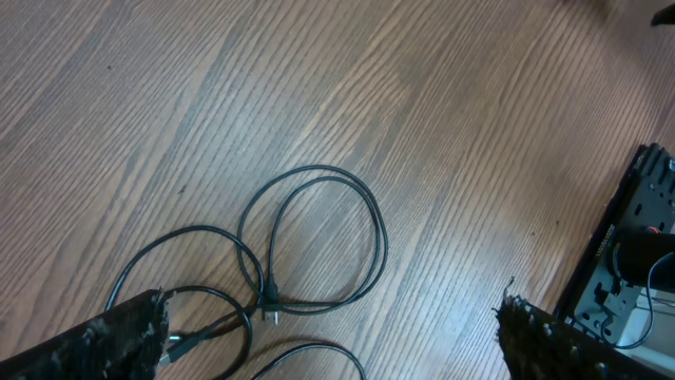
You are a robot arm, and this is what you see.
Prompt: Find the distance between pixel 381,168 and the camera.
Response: Estimated at 14.8 inches.

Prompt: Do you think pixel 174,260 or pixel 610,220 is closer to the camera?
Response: Pixel 174,260, I think.

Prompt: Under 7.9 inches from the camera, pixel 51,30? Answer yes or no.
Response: No

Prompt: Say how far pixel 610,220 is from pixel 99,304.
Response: Just about 22.7 inches.

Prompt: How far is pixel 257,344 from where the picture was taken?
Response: Roughly 13.5 inches from the viewpoint.

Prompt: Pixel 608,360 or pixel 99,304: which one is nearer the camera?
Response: Pixel 608,360 sits closer.

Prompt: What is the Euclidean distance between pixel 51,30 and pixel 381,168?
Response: ~13.5 inches

